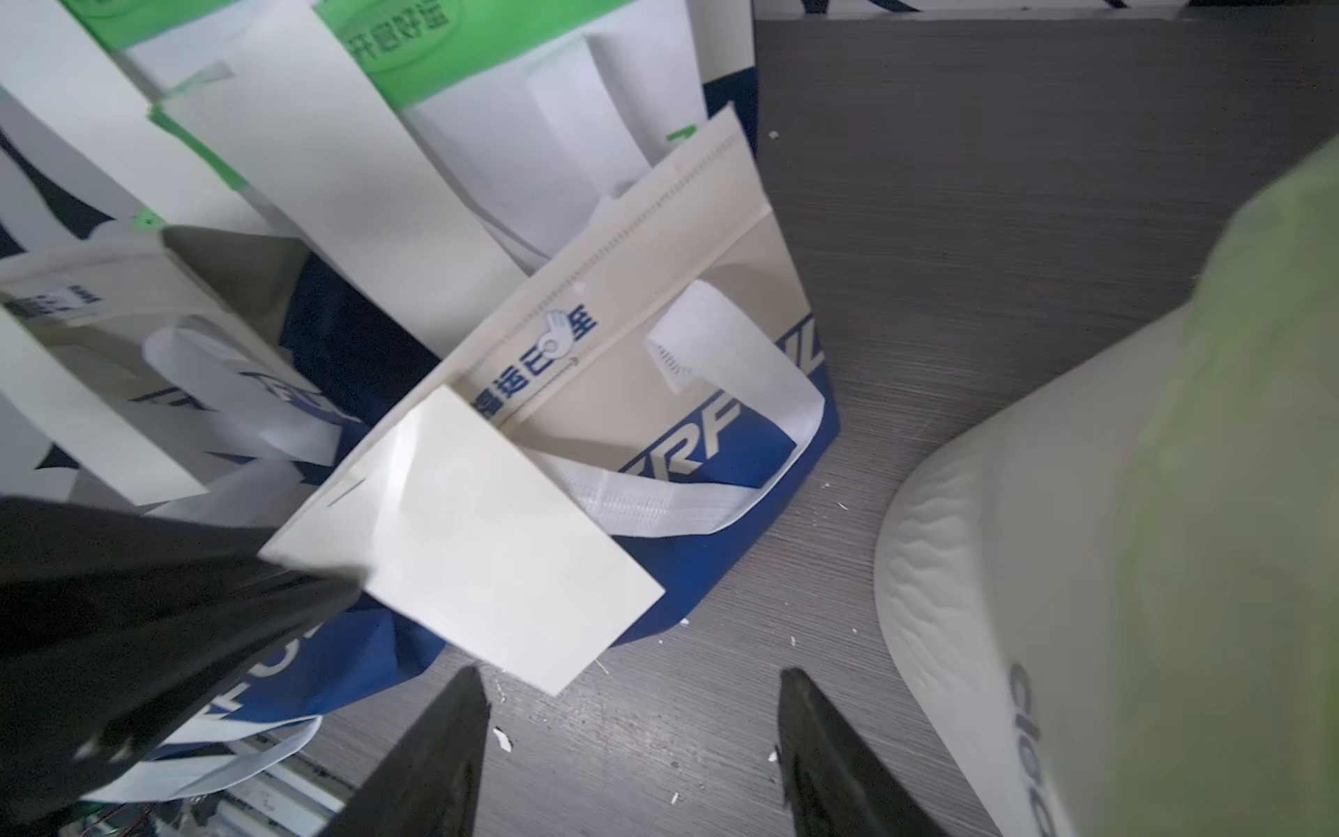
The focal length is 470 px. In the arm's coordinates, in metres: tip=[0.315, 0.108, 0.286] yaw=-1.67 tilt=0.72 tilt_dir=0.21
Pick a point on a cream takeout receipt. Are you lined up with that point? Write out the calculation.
Cream takeout receipt: at (465, 536)
Where the gripper would land if lowered straight down: (740, 577)
Gap right in the picture ≈ -0.078 m
Gap up in the picture ≈ 0.027 m
Picture right, in the arm's axes = (cos(yaw), sin(yaw)) = (cos(-1.67), sin(-1.67)) = (-0.099, -0.995)
Picture up, in the arm's axes = (-sin(yaw), cos(yaw)) = (0.995, -0.099)
Move = gap right × picture right + gap up × picture up = -0.078 × (-0.099, -0.995) + 0.027 × (0.995, -0.099) = (0.035, 0.075) m
New position = tip + move = (0.315, 0.108) + (0.035, 0.075) = (0.350, 0.183) m
Length of the move = √(0.035² + 0.075²) = 0.083 m
Lined up (within 0.02 m)? 0.083 ≥ 0.02, so no
